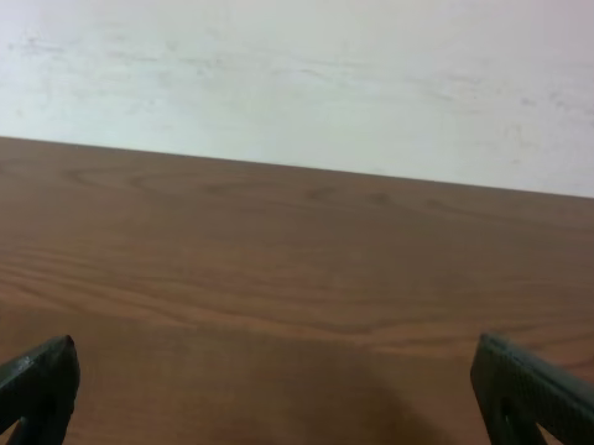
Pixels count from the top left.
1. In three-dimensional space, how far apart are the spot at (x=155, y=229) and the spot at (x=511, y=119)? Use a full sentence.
Taking depth into account, the spot at (x=155, y=229) and the spot at (x=511, y=119) are 480 mm apart.
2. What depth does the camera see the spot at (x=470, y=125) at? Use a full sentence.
In this image, the depth of the spot at (x=470, y=125) is roughly 558 mm.
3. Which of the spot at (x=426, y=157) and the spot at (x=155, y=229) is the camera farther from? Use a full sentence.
Of the spot at (x=426, y=157) and the spot at (x=155, y=229), the more remote from the camera is the spot at (x=426, y=157).
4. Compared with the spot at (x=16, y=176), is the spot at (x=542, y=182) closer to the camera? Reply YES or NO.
NO
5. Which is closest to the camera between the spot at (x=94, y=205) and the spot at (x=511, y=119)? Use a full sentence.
Looking at the spot at (x=94, y=205) and the spot at (x=511, y=119), what sits nearer the lens is the spot at (x=94, y=205).
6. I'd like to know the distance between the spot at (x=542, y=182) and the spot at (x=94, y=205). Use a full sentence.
The spot at (x=94, y=205) lies at a distance from the spot at (x=542, y=182) of about 605 mm.
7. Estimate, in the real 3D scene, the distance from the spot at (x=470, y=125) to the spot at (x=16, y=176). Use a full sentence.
Measured point to point, the spot at (x=470, y=125) and the spot at (x=16, y=176) are 608 mm apart.
